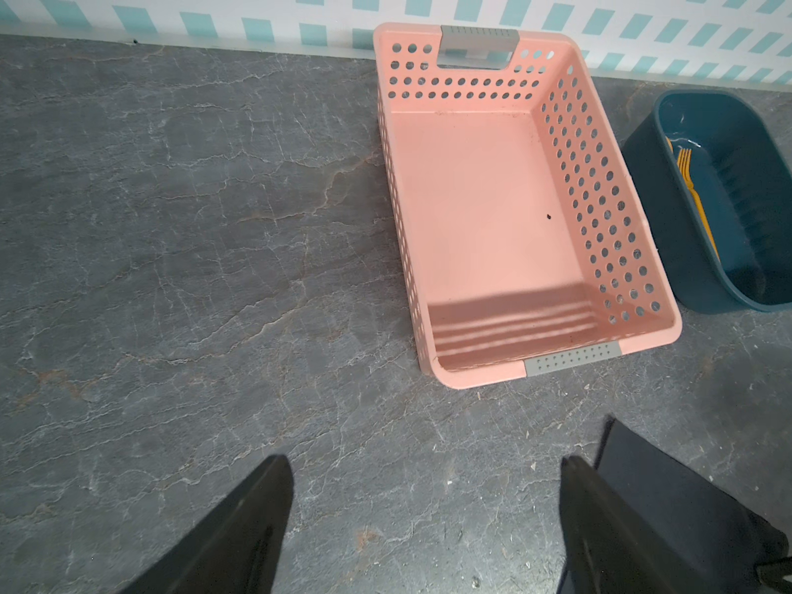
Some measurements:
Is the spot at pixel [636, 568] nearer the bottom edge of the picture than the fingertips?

yes

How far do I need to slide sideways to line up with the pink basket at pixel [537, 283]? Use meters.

0.122 to the right

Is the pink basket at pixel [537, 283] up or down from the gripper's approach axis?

down

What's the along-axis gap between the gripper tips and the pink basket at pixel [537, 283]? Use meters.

0.244

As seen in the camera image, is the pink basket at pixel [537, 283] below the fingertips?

no

